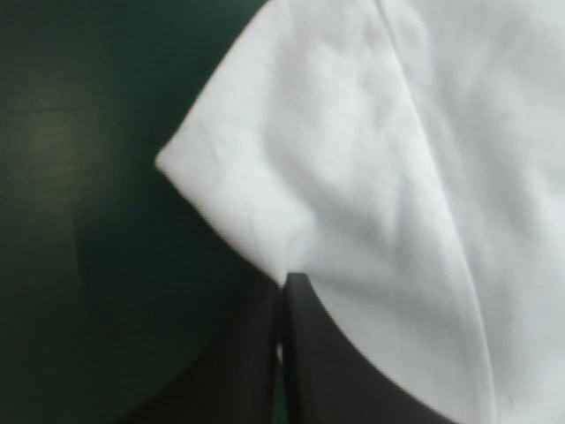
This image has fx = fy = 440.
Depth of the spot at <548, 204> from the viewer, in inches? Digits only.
5.0
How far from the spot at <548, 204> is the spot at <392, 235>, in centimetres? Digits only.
4.6
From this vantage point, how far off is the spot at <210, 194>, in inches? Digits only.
4.6
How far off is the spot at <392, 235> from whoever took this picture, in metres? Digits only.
0.125
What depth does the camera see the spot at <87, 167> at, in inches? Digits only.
4.4
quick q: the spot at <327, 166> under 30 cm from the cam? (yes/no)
yes
